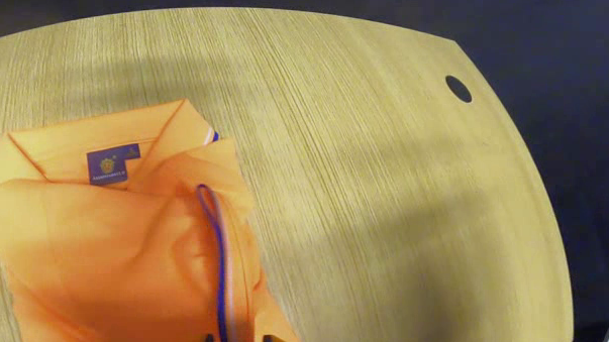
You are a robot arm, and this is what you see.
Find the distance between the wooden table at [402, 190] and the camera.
317 millimeters

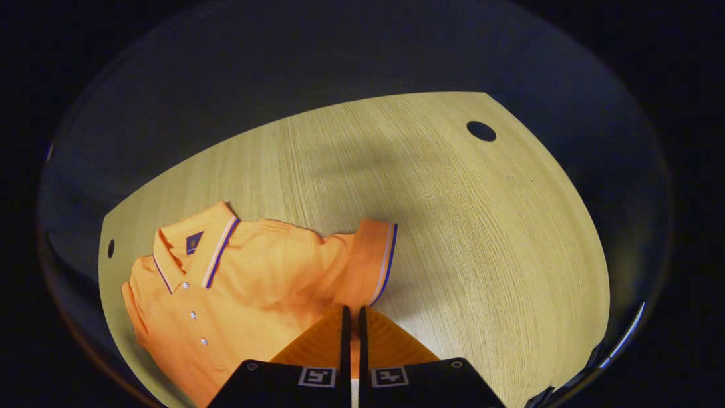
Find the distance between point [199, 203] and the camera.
258 millimeters

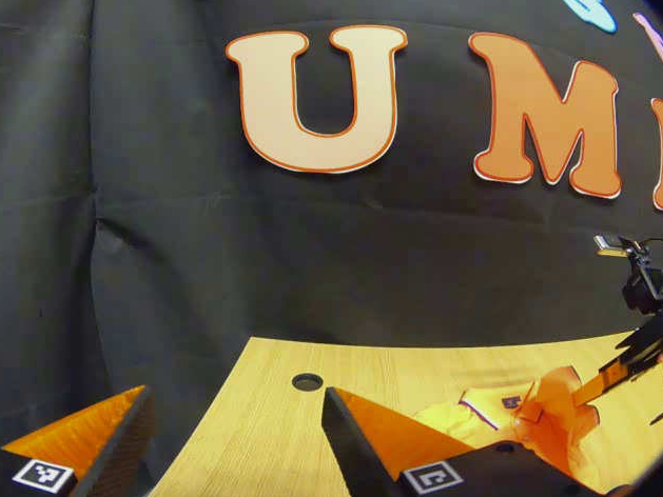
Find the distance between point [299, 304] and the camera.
708 millimeters

